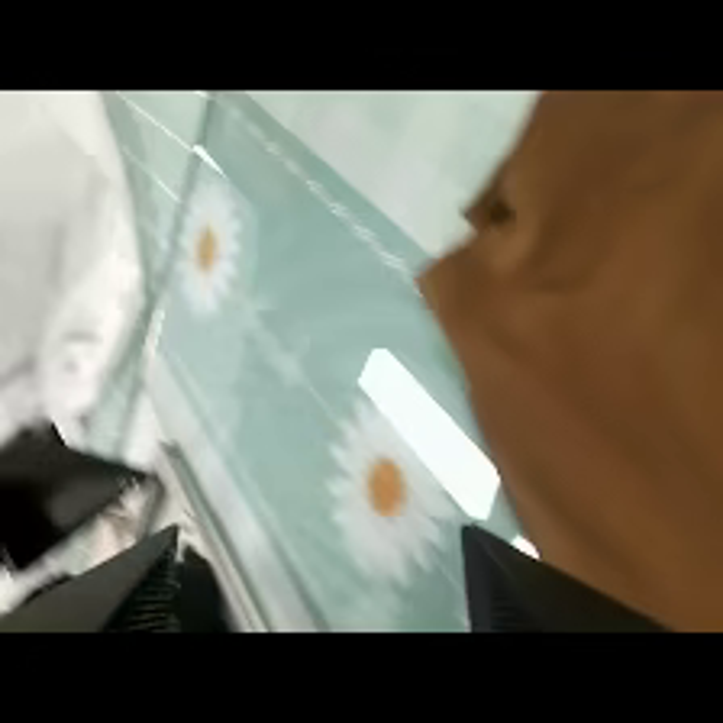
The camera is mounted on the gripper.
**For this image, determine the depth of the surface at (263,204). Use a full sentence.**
From the viewpoint of this photo, the surface at (263,204) is 59.0 centimeters away.

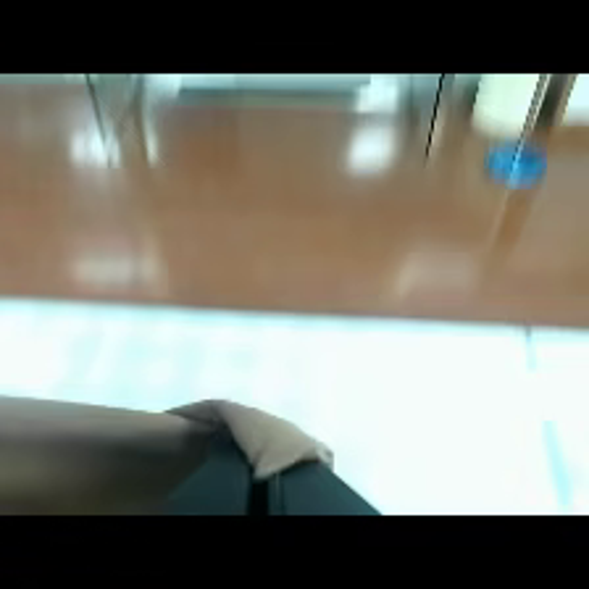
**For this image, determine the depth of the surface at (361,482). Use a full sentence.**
From the viewpoint of this photo, the surface at (361,482) is 58.8 centimeters away.

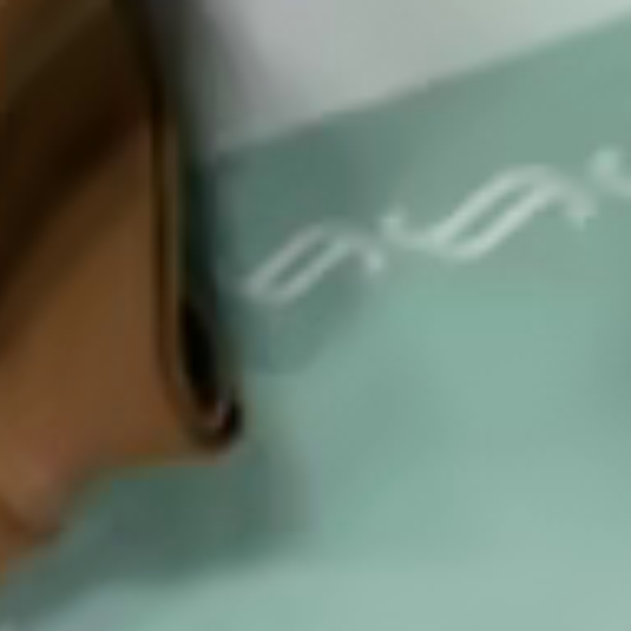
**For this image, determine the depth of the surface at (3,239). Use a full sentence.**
From the viewpoint of this photo, the surface at (3,239) is 24.8 centimeters away.

